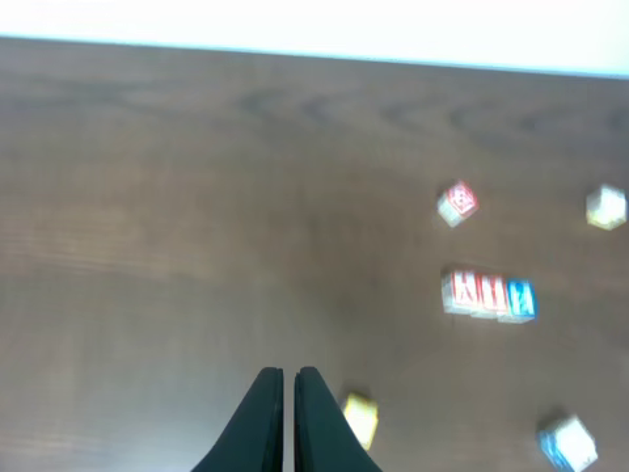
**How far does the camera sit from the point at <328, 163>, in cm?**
Estimated at 55.2 cm.

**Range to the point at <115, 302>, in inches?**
17.7 in.

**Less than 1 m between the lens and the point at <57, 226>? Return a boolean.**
true

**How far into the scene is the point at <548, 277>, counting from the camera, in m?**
0.526 m.

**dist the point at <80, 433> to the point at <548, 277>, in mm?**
Around 542 mm.

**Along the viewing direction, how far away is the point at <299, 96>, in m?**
Around 0.590 m.

